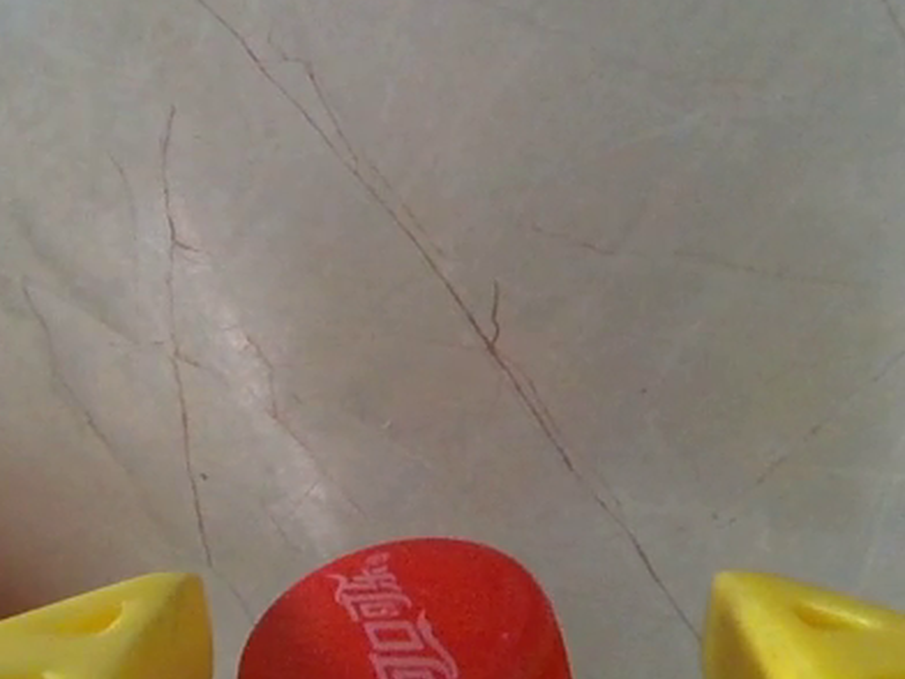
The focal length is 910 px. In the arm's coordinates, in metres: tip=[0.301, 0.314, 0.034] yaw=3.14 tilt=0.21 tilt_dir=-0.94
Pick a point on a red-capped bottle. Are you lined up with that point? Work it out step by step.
Red-capped bottle: at (407, 675)
Spot straight below the gripper: (456, 622)
Gap right in the picture ≈ -0.003 m
Gap up in the picture ≈ 0.003 m
Picture right, in the arm's axes = (cos(yaw), sin(yaw)) = (cos(3.14), sin(3.14)) = (-1.000, 0.002)
Picture up, in the arm's axes = (-sin(yaw), cos(yaw)) = (-0.002, -1.000)
Move = gap right * picture right + gap up * picture up = -0.003 * (-1.000, 0.002) + 0.003 * (-0.002, -1.000) = (0.003, -0.003) m
New position = tip + move = (0.301, 0.314) + (0.003, -0.003) = (0.304, 0.311) m
Distance to move = sqrt(0.003^2 + (-0.003)^2) = 0.004 m
Lined up (within 0.02 m)? 0.004 < 0.02, so yes
